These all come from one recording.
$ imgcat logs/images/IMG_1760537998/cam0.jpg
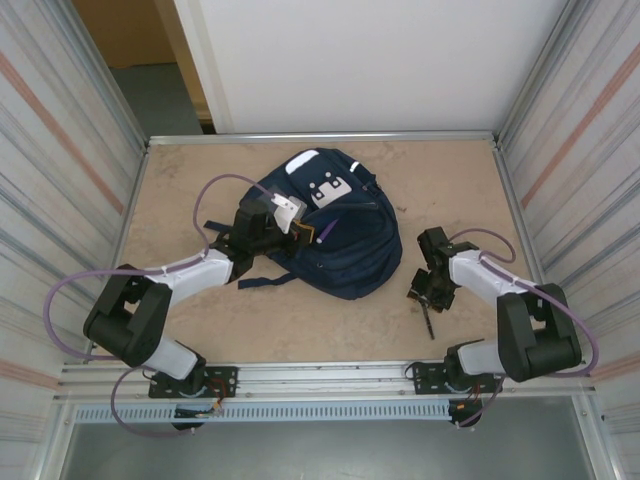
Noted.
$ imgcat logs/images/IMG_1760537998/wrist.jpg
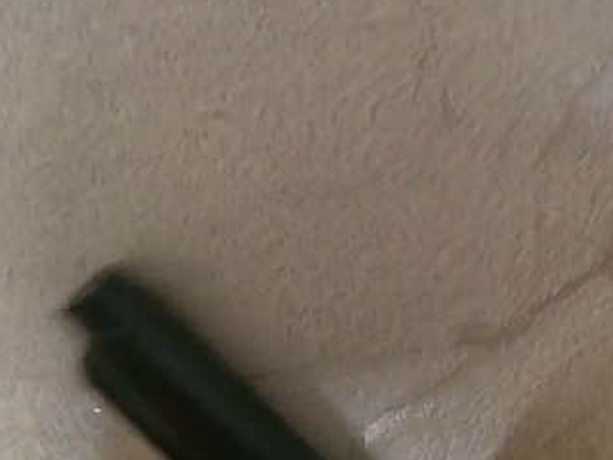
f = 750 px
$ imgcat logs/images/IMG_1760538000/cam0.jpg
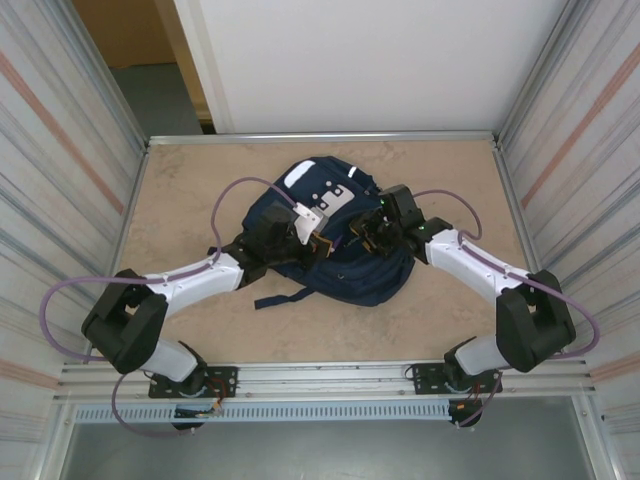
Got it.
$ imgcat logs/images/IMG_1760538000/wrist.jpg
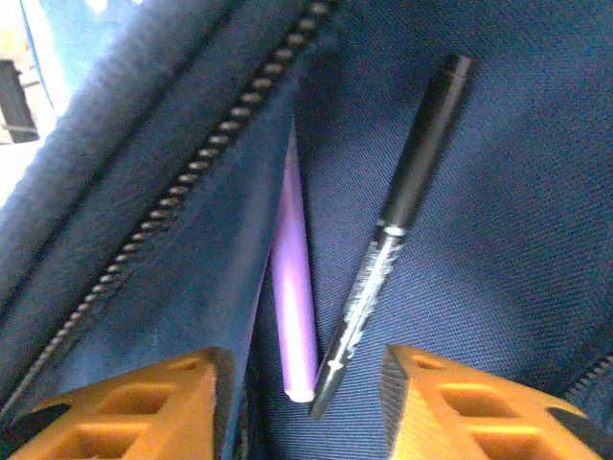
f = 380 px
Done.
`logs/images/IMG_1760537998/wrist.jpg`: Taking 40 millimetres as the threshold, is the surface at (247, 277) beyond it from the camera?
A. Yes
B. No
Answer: A
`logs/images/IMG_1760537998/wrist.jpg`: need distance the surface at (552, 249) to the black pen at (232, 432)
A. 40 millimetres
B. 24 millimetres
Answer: A
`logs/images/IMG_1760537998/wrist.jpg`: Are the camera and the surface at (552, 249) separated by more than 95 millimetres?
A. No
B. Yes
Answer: A
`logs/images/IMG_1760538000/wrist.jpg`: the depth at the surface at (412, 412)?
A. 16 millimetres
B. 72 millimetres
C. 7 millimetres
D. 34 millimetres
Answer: B
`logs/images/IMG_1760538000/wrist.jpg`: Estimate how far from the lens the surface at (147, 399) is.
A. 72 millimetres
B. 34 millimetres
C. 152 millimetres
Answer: A
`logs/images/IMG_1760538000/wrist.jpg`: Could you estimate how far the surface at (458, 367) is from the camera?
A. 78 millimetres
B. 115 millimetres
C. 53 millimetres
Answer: A
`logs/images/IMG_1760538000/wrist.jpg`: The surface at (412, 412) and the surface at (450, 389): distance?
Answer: 9 millimetres
